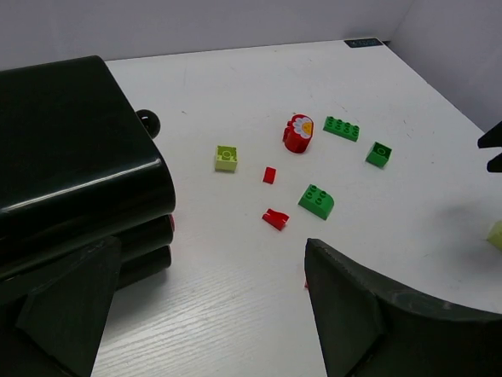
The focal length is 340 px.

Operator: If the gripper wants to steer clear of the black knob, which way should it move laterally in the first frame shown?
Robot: right
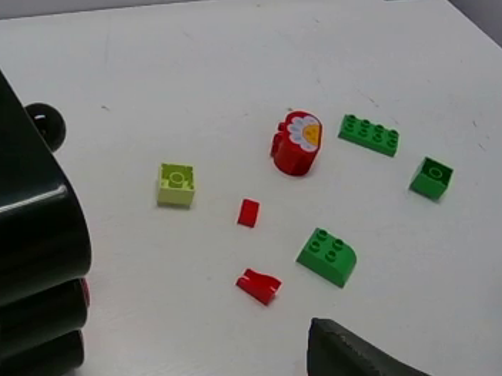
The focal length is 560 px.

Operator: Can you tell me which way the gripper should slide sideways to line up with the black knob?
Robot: left
